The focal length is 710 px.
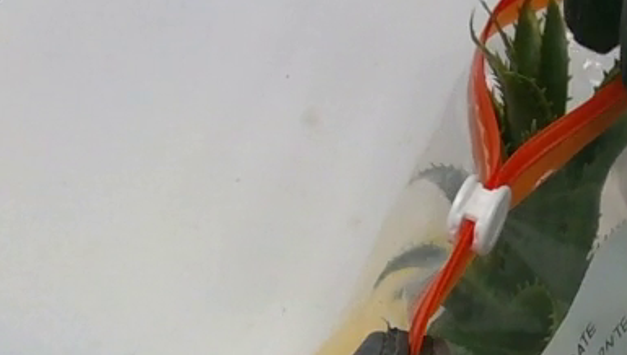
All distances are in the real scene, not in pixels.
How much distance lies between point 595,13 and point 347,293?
1.003 ft

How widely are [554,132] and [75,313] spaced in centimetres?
40.2

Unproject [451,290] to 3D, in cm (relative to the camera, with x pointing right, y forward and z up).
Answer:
(2.8, 14.0, -2.3)

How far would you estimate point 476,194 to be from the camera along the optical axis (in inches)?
5.70

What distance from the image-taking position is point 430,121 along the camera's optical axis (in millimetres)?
522

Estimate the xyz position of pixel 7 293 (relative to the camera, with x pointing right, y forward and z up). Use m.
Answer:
(-0.201, 0.504, -0.079)

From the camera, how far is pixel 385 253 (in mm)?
446

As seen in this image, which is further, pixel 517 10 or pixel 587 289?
pixel 517 10

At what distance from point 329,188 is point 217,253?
8.8 cm

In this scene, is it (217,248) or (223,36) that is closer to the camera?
(217,248)

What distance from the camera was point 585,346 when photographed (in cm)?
16.1

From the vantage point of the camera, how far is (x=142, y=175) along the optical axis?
1.800 feet

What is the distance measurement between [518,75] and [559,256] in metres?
0.045

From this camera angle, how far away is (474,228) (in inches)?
5.49

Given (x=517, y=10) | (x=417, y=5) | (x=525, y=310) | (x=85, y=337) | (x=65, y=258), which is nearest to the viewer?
(x=525, y=310)

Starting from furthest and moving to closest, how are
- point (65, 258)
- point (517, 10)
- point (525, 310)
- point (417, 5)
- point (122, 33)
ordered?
point (122, 33), point (417, 5), point (65, 258), point (517, 10), point (525, 310)

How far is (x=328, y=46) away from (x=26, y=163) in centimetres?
24.7

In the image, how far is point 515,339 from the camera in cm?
15.1

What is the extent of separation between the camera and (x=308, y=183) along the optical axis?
508mm

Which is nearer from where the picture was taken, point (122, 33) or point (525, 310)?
point (525, 310)

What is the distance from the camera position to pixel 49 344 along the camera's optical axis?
0.470 metres

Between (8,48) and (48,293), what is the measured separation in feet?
0.907

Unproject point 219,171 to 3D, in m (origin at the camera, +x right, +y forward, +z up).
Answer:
(-0.066, 0.534, 0.003)
